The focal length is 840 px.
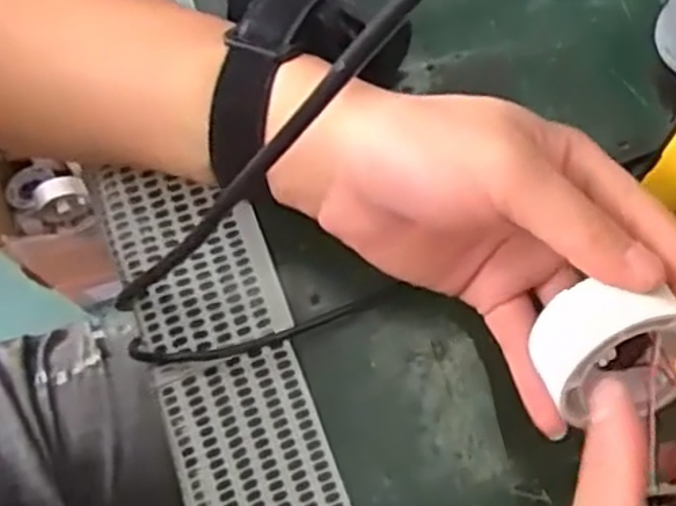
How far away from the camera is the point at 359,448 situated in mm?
329

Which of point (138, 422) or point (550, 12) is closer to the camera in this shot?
point (550, 12)

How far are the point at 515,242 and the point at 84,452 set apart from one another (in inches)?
12.24

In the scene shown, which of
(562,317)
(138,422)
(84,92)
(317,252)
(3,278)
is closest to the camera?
(562,317)

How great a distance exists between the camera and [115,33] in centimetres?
30.7

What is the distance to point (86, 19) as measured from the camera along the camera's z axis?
0.309 metres

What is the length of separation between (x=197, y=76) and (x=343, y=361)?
0.398 feet

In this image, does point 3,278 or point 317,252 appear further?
point 3,278

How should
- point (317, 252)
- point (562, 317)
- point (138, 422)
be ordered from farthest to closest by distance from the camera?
point (138, 422) → point (317, 252) → point (562, 317)

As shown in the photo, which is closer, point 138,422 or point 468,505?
point 468,505

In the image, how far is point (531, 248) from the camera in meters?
0.302

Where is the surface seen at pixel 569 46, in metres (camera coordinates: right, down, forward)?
(0.106, -0.095, 0.369)

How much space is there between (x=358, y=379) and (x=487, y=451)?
5.7cm

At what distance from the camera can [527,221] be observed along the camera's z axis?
0.825 feet

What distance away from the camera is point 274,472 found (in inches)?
13.01

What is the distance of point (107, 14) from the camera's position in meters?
0.312

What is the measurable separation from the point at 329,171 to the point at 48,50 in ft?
0.352

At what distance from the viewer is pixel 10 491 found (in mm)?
496

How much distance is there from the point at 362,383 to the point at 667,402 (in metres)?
0.117

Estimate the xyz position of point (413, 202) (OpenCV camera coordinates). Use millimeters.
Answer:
(25, -16, 269)

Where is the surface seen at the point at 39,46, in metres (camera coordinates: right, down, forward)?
(-0.101, -0.072, 0.304)

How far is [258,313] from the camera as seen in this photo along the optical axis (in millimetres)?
339

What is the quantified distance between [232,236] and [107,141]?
0.057 metres
